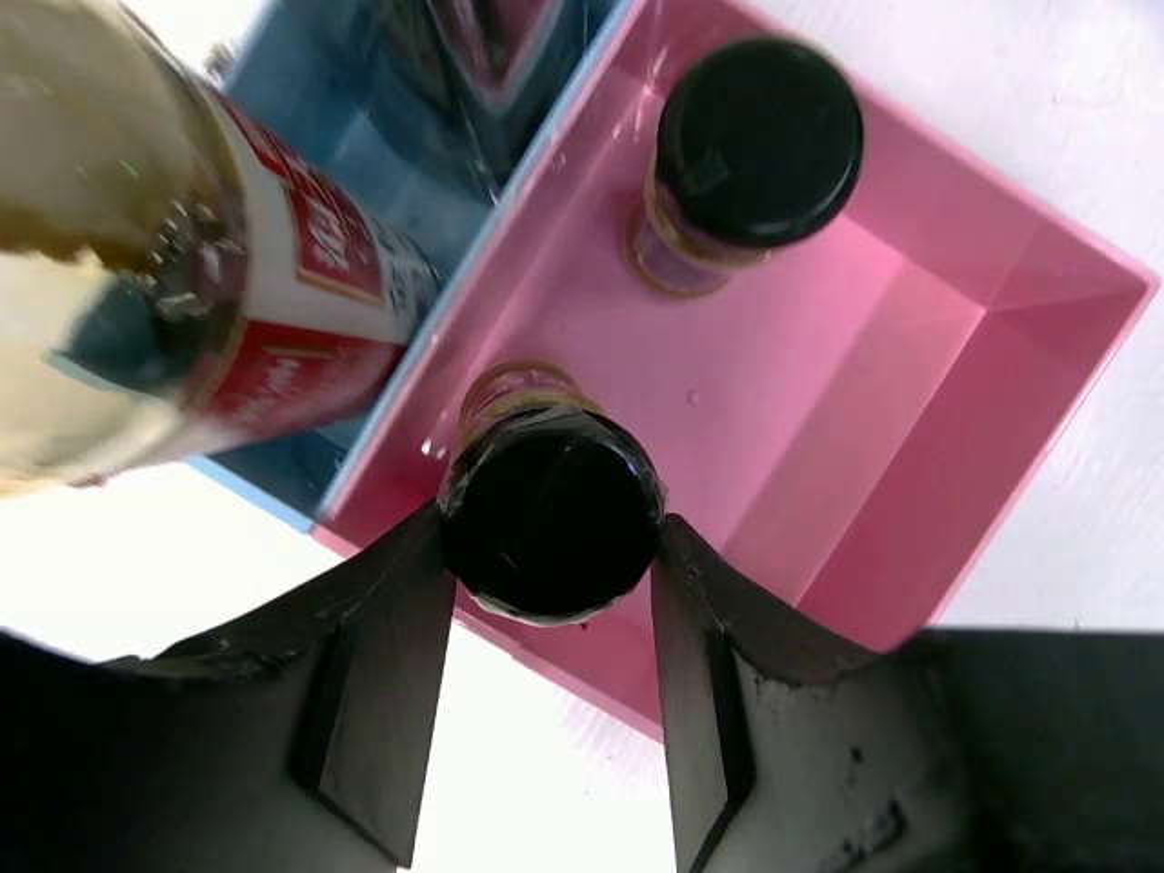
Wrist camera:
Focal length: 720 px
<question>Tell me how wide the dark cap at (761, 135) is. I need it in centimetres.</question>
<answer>Around 3.9 centimetres.</answer>
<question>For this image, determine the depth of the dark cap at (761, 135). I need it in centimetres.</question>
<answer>Around 13.6 centimetres.</answer>
